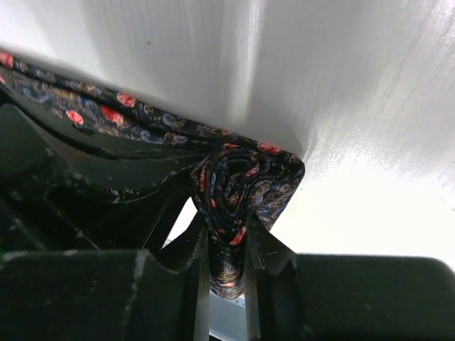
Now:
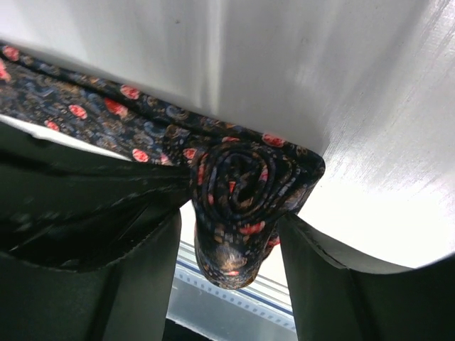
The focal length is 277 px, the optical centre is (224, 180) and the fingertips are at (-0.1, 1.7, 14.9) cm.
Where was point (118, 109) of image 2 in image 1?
[114, 116]
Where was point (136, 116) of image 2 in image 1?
[132, 124]
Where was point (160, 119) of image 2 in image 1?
[156, 127]
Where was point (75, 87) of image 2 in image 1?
[71, 93]
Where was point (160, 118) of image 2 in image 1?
[156, 126]
